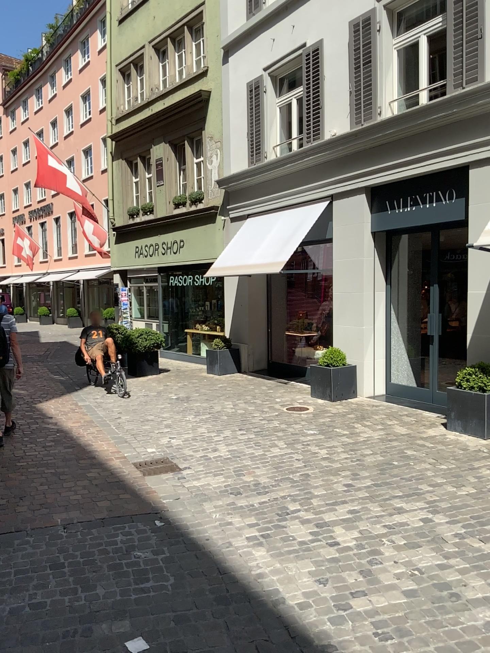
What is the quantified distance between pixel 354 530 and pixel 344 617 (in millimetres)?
973

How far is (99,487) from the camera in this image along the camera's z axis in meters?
4.62

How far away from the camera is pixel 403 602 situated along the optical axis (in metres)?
2.91

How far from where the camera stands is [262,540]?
359cm

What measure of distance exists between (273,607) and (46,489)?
2.50 m

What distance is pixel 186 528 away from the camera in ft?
12.5

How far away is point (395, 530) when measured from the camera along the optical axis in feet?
12.2

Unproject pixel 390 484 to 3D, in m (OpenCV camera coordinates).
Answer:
(1.20, 1.33, 4.51)

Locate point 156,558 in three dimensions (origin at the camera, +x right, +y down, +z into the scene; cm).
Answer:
(-56, 145, 336)

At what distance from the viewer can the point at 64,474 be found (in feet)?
16.3

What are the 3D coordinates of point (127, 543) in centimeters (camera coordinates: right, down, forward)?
(-78, 144, 357)

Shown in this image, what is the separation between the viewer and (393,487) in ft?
14.6

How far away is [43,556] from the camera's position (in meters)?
3.38

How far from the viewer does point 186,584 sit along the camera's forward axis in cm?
307
